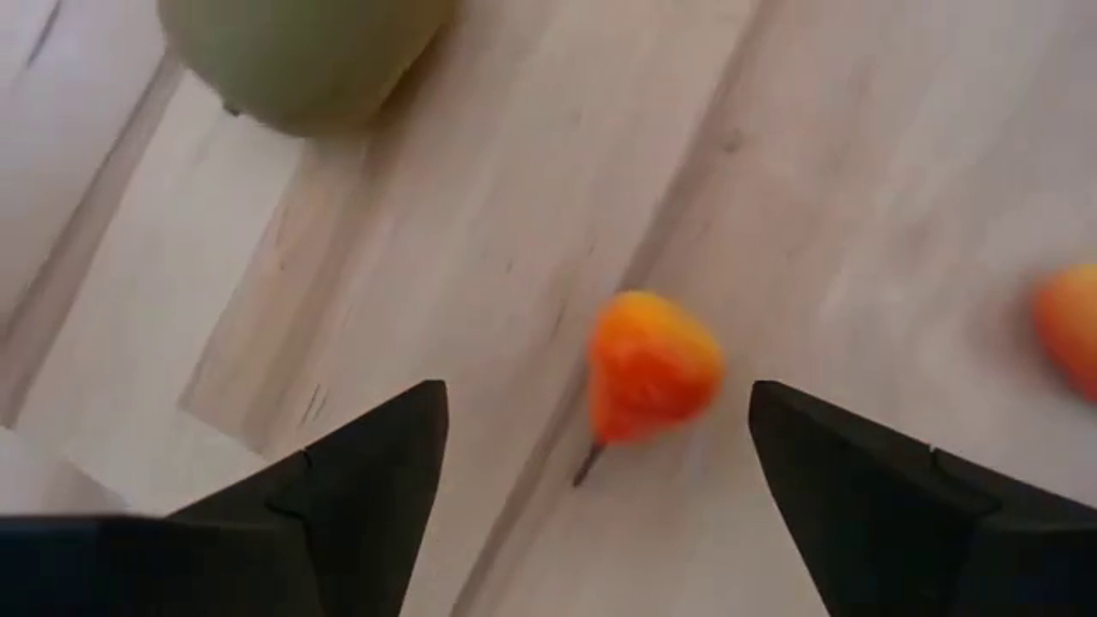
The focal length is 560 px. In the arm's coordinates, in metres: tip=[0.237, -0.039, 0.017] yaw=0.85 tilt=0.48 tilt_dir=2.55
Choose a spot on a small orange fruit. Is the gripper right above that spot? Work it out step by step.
Small orange fruit: at (648, 364)
Spot straight below the gripper: (603, 408)
Gap right in the image ≈ 0.008 m
Gap up in the image ≈ 0.009 m
Image right, in the arm's axes = (cos(yaw), sin(yaw)) = (cos(0.85), sin(0.85)) = (0.660, 0.751)
Image up, in the arm's axes = (-sin(yaw), cos(yaw)) = (-0.751, 0.660)
Move = gap right · image right + gap up · image up = 0.008 · (0.660, 0.751) + 0.009 · (-0.751, 0.660) = (-0.001, 0.012) m
Target = tip + move = (0.237, -0.039) + (-0.001, 0.012) = (0.236, -0.027) m
Length of the move = √((-0.001)² + 0.012²) = 0.012 m
Lined up (within 0.02 m)? 0.012 < 0.02, so yes
